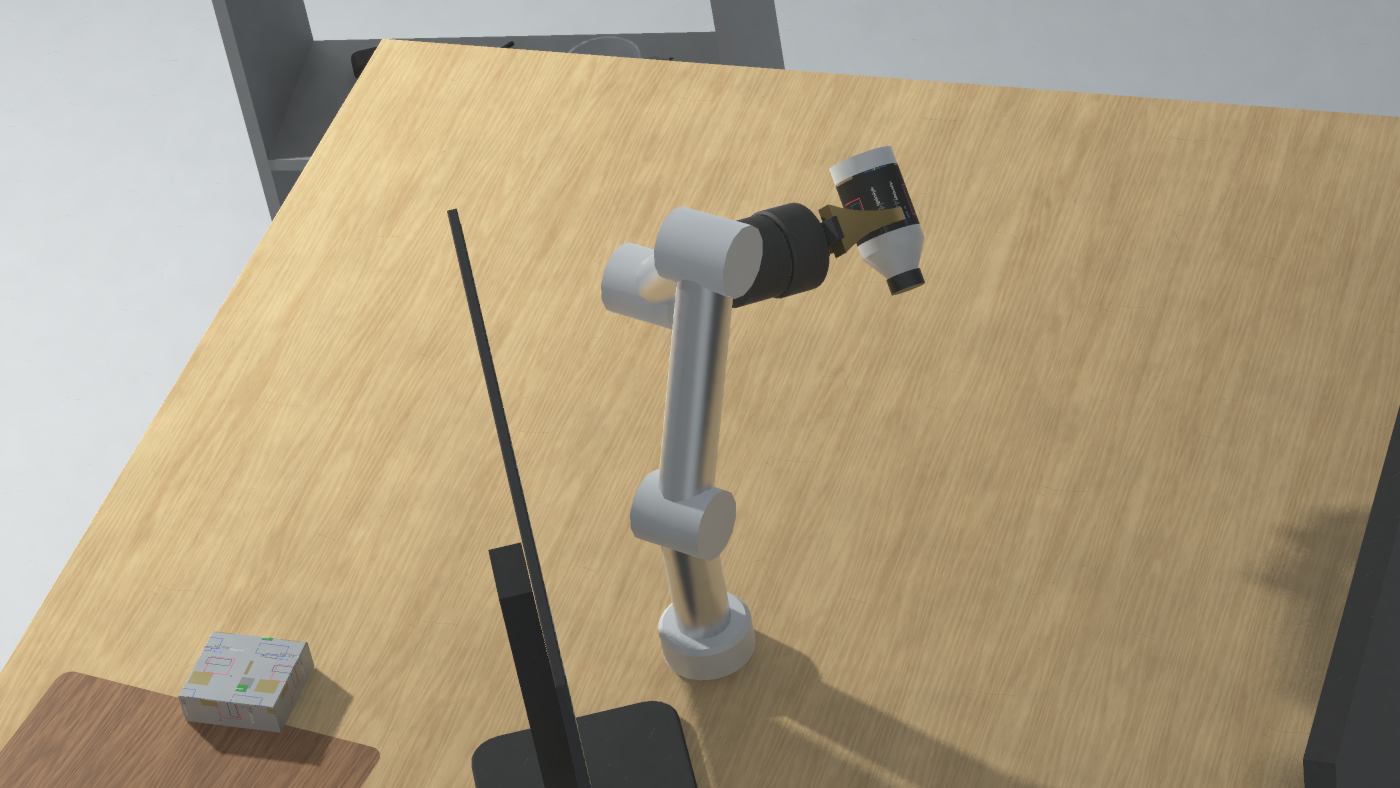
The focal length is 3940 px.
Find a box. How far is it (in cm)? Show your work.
Location: (246, 681)
Endpoints: (190, 674), (302, 688)
Size in pixels = √((302 - 190)² + (688 - 674)²) = 113 px
Real size ≈ 9.3 cm
Distance = focal length × real size / size in pixels = 3940 × 9.3 / 113 = 324.3 cm
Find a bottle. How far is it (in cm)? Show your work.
Location: (883, 191)
Endpoints: (858, 154), (908, 290)
Size in pixels = √((908 - 858)² + (290 - 154)²) = 145 px
Real size ≈ 12.0 cm
Distance = focal length × real size / size in pixels = 3940 × 12.0 / 145 = 326.1 cm
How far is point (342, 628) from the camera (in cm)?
328.9
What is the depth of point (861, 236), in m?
3.21
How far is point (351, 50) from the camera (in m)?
4.54
